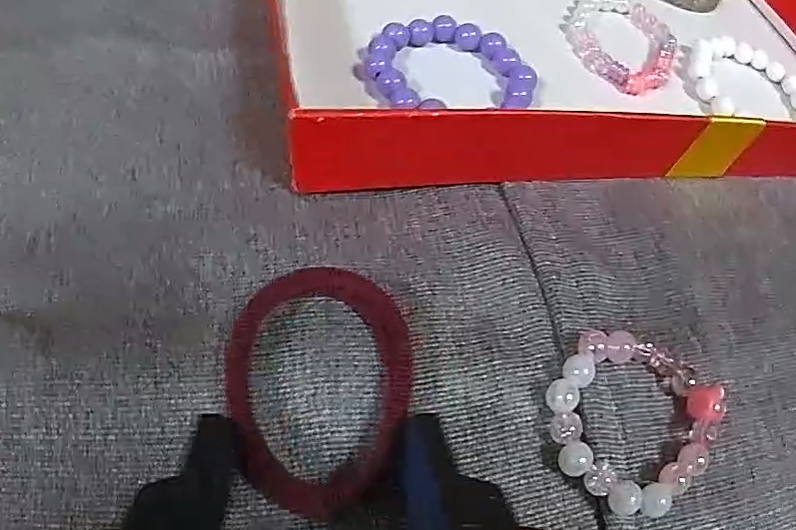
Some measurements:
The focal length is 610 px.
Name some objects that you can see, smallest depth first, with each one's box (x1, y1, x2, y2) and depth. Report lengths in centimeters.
- maroon hair tie: [225, 267, 412, 521], 12.3 cm
- pink white bead bracelet: [545, 330, 726, 519], 12.6 cm
- purple bead bracelet: [359, 15, 538, 111], 18.3 cm

